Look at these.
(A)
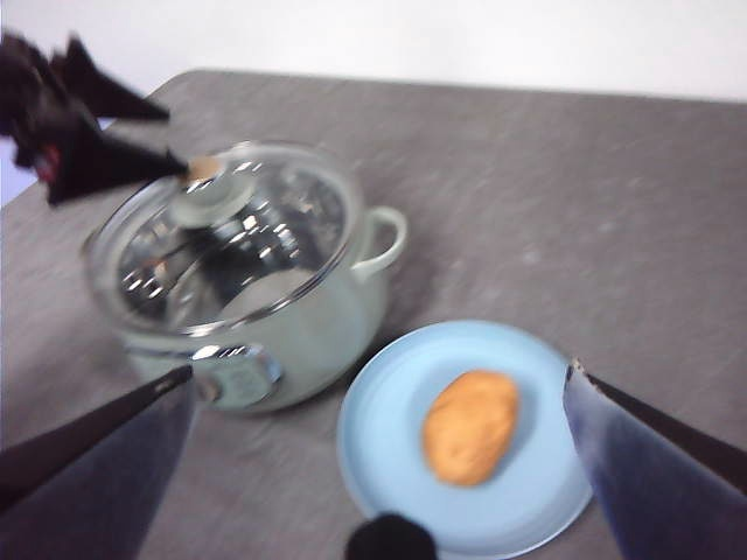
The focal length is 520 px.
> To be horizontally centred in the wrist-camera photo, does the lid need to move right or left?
Right
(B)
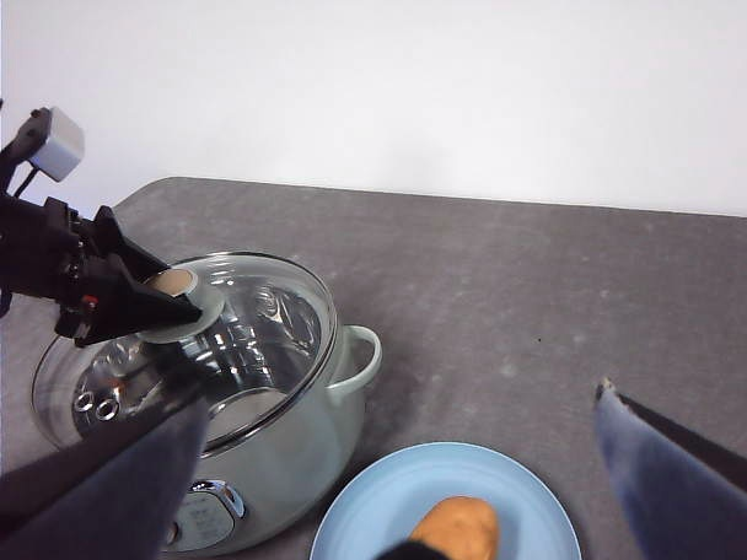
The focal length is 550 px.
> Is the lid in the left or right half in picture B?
Left
